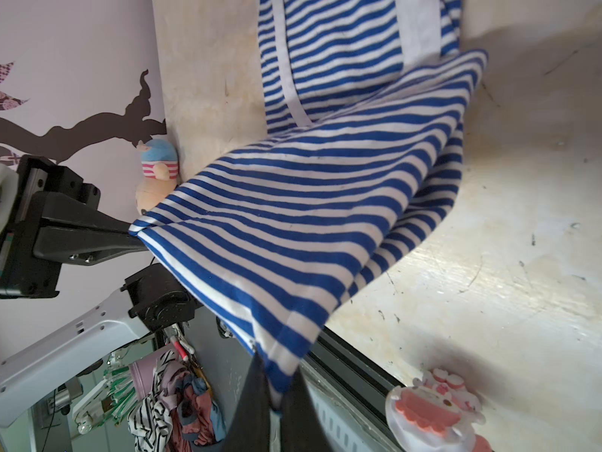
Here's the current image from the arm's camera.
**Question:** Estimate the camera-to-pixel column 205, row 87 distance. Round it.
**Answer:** approx. 40 centimeters

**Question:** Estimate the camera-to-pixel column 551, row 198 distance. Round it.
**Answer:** approx. 15 centimeters

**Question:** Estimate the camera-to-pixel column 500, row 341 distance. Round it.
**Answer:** approx. 18 centimeters

